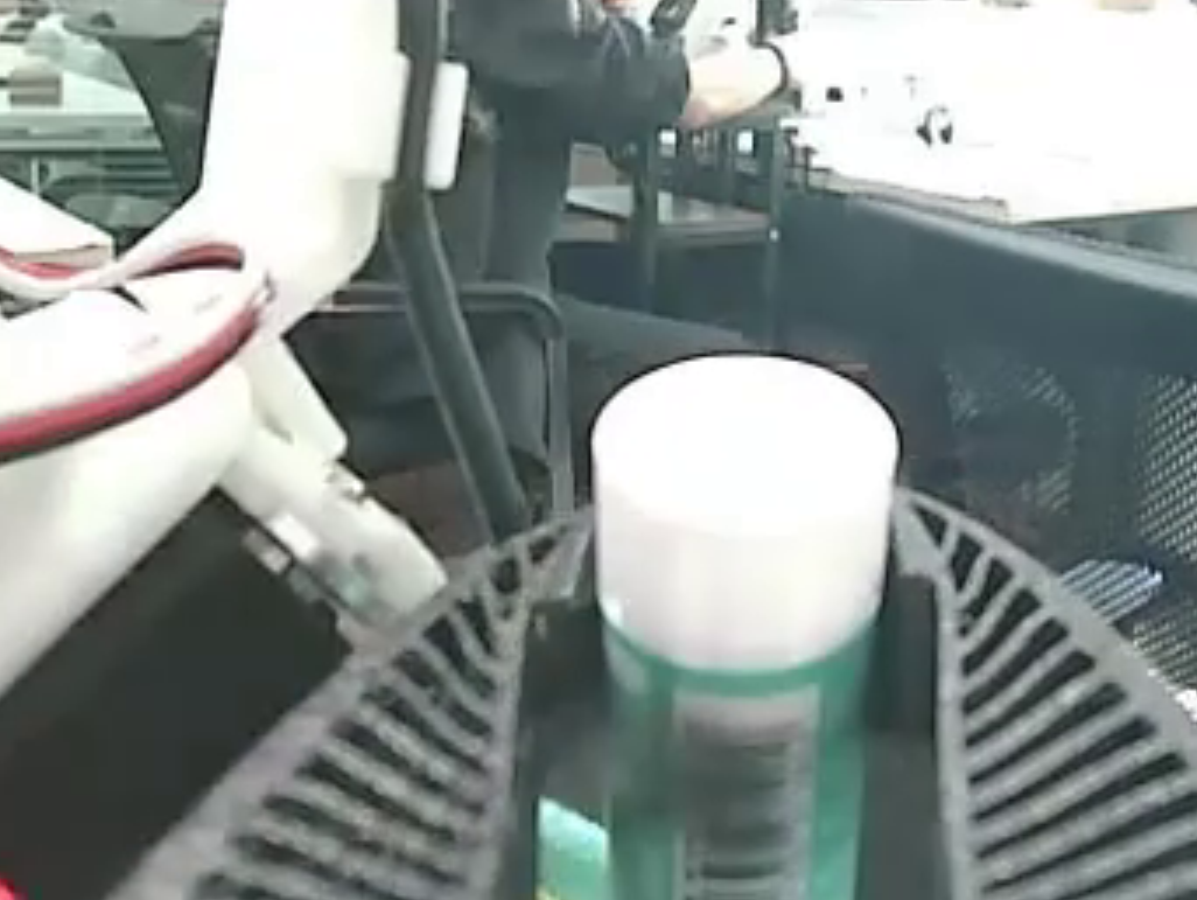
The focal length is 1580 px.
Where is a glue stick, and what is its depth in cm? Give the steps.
Location: (736, 779)
Opposite edges: (611, 734), (862, 751)
Span in the image = sqrt((862 - 611)**2 + (751 - 734)**2) = 252 px
True span ~ 1.9 cm
Distance = focal length * true span / span in the image = 1580 * 1.9 / 252 = 11.9 cm
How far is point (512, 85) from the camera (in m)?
1.81
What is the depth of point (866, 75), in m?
2.57
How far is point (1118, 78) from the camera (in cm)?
233.5
